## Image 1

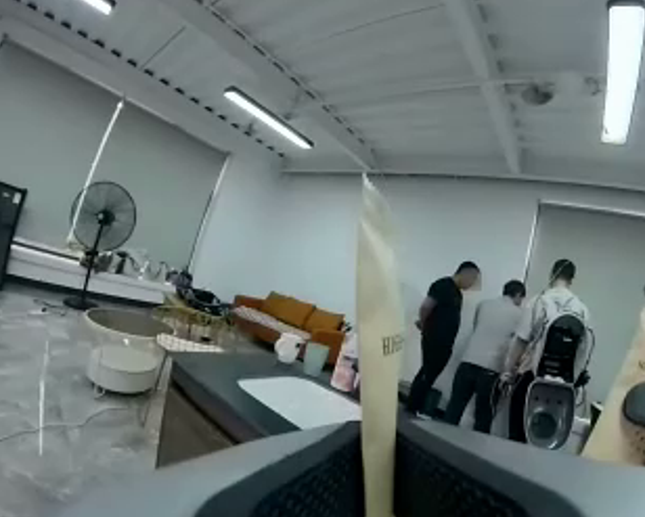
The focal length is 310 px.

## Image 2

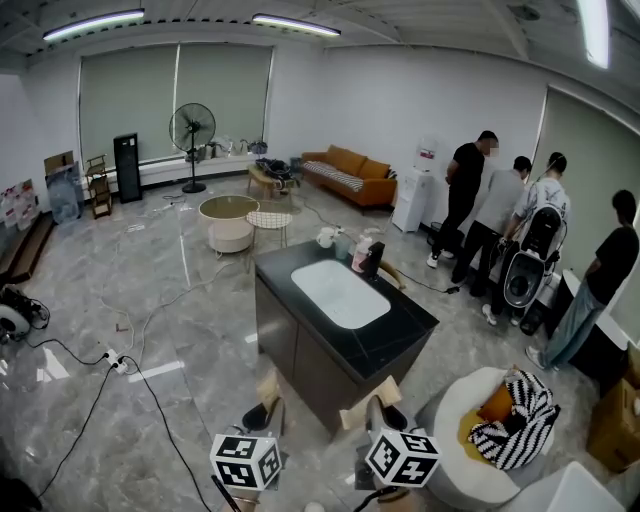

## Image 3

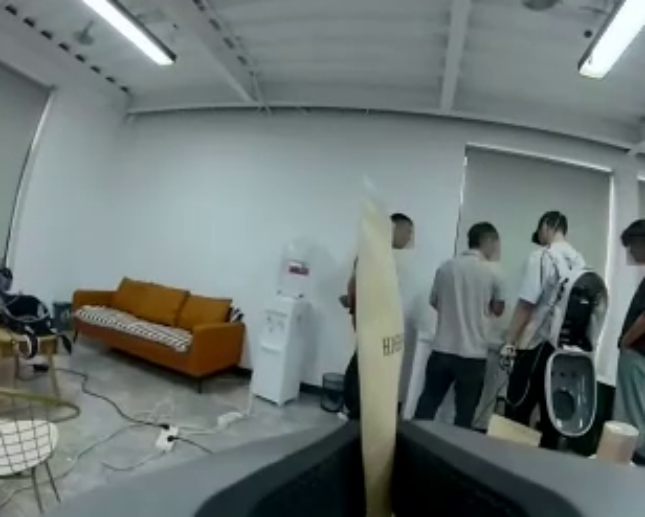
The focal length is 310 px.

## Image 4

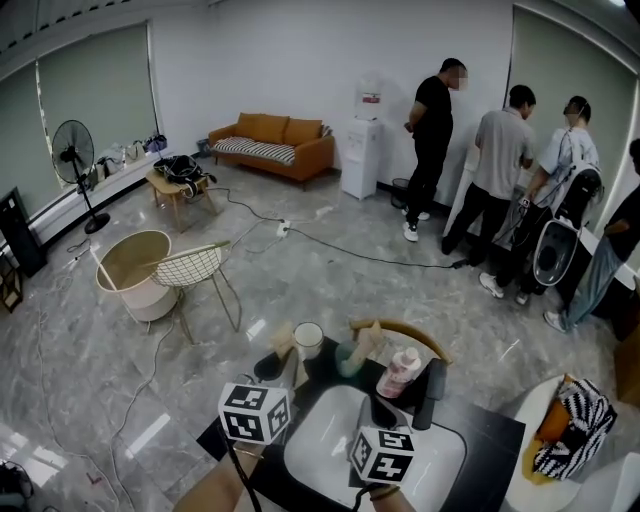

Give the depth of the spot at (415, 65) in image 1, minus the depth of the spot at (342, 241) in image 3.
-63 centimeters.
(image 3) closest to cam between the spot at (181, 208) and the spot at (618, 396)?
The spot at (618, 396).
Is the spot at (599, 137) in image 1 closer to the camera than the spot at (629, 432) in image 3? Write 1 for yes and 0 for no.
0
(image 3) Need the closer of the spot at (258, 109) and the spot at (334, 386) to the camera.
The spot at (334, 386).
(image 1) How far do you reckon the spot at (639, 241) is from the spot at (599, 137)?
122 centimeters.
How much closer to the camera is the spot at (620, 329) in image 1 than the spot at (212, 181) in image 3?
119 centimeters.
